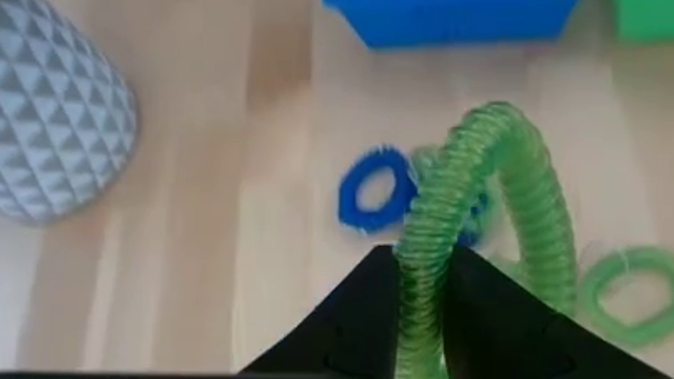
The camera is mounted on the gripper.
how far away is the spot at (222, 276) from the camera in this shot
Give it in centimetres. 32.4
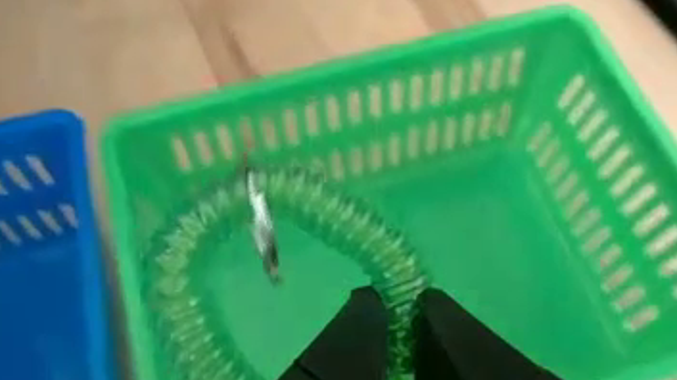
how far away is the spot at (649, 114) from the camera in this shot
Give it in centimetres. 17.7
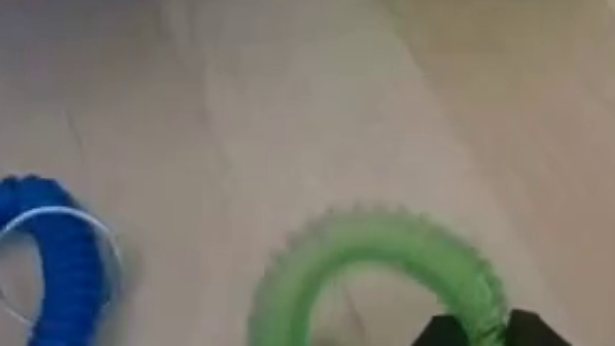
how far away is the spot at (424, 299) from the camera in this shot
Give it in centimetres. 13.1
